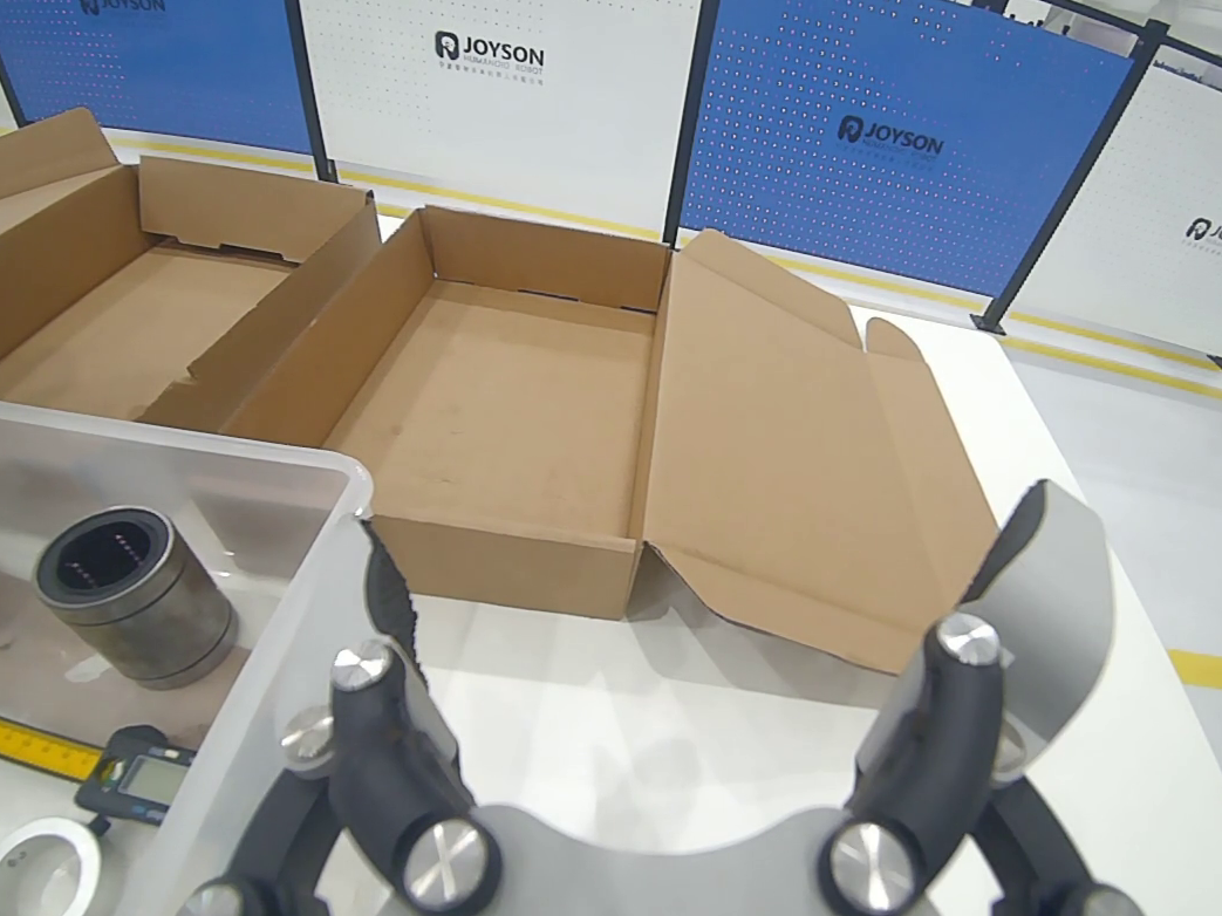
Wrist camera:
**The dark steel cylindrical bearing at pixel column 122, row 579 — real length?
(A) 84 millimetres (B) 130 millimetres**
(A) 84 millimetres

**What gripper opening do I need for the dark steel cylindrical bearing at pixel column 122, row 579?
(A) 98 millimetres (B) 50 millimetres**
(B) 50 millimetres

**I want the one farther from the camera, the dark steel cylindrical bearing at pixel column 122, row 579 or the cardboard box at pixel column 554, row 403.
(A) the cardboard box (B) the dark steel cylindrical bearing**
(A) the cardboard box

